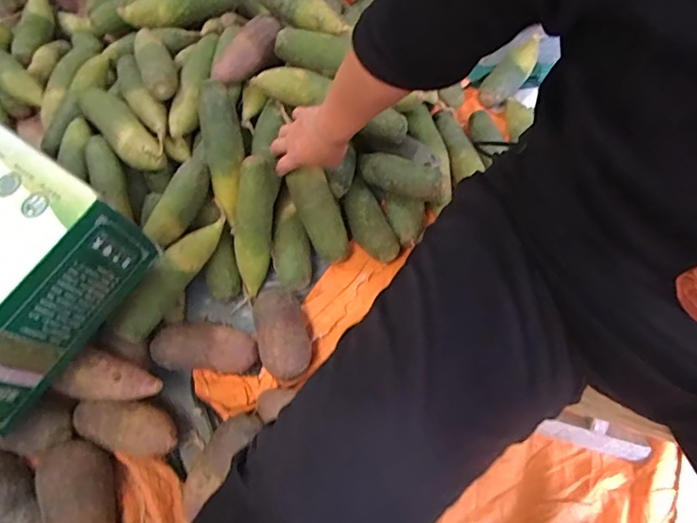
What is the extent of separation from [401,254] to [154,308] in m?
0.37

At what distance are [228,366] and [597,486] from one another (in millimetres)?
498

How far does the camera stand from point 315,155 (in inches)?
23.65

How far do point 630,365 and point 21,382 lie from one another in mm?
566

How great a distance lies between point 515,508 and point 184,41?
0.90 meters

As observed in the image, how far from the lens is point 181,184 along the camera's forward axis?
69.0cm

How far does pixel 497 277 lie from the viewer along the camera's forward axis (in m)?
0.34

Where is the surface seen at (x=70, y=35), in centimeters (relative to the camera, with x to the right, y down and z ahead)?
(-59.6, -48.4, 100.4)

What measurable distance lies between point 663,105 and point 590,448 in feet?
1.79

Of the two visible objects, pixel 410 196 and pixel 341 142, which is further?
pixel 410 196

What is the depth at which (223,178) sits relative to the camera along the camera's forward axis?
27.34 inches

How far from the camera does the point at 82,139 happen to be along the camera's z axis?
2.491 ft

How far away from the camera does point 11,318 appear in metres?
0.45

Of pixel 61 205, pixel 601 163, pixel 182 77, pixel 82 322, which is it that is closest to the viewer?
pixel 601 163

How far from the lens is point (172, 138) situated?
73.2cm

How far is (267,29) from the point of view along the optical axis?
721mm

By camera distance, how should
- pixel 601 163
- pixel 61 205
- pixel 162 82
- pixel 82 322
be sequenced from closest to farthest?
pixel 601 163 < pixel 61 205 < pixel 82 322 < pixel 162 82

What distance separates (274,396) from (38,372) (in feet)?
0.88

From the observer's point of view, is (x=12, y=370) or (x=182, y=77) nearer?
(x=12, y=370)

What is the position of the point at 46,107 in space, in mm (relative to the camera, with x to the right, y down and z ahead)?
(-535, -272, 828)

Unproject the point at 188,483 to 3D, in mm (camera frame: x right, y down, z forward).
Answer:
(-195, 268, 571)

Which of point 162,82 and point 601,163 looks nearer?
point 601,163

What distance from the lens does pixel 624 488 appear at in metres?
0.60
